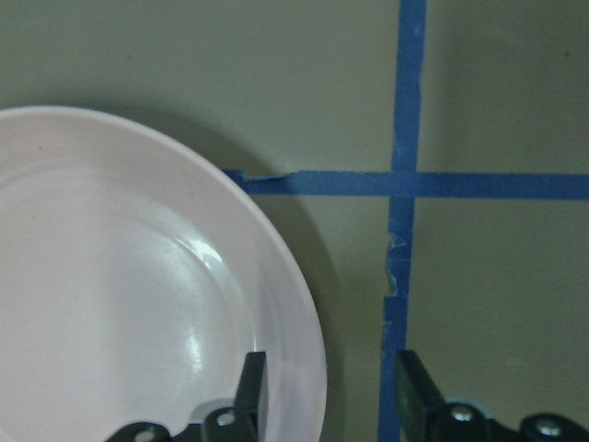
Operator: Work out which of pixel 8,193 and pixel 262,390 is closer to the camera.
Robot: Pixel 262,390.
Operator: Estimate the camera's range to pixel 536,140. Round it. Don't use digits.
Robot: Sixteen centimetres.
Operator: Which is the more distant of pixel 433,415 and pixel 14,264?
Robot: Pixel 14,264.
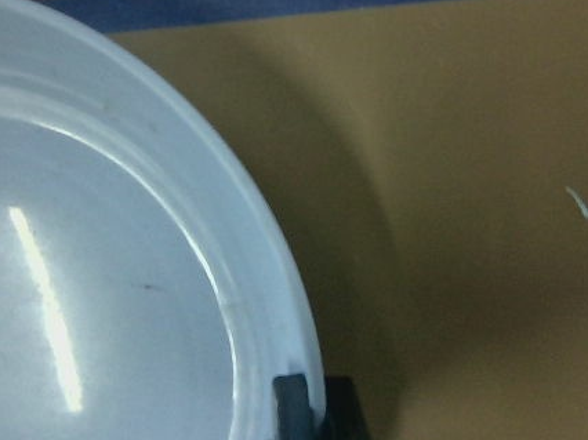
Operator: Estimate the camera's range to pixel 485,282. Round it. Don't use digits.
Robot: Fifteen centimetres.
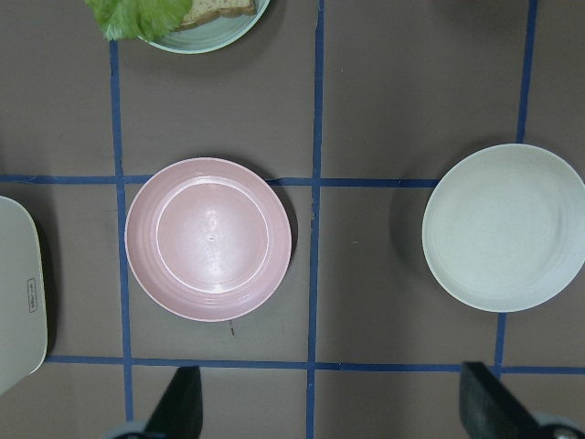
Operator: Estimate the camera's range to pixel 492,110. Round it. Don't use digits.
Robot: Fifty centimetres.
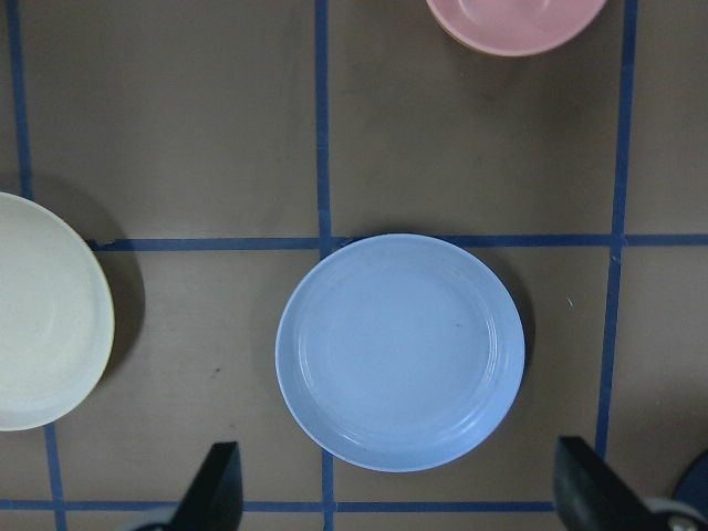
Operator: Estimate the camera's range to pixel 532,257. Round it. Don't use digits.
Robot: Forty-two centimetres.
